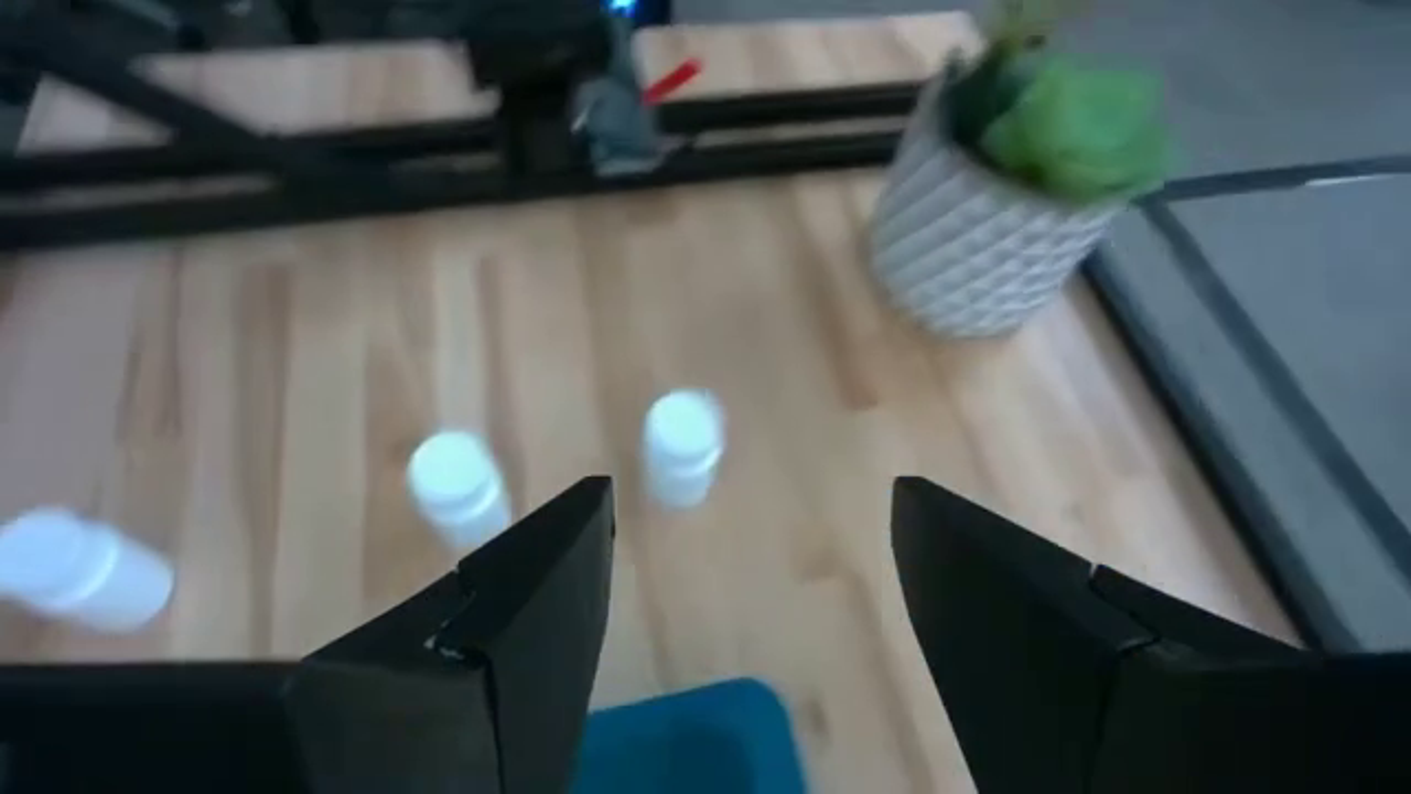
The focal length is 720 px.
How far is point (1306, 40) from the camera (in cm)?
229.6
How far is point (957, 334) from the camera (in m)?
0.479
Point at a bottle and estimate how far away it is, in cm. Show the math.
Location: (80, 572)
Endpoints: (67, 617), (98, 523)
Span in the image = sqrt((98 - 67)**2 + (617 - 523)**2) = 99 px
True span ~ 4.4 cm
Distance from the camera = focal length * true span / span in the image = 720 * 4.4 / 99 = 32.0 cm
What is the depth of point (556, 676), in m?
0.074
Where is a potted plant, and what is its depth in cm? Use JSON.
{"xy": [1030, 151], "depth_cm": 37.2}
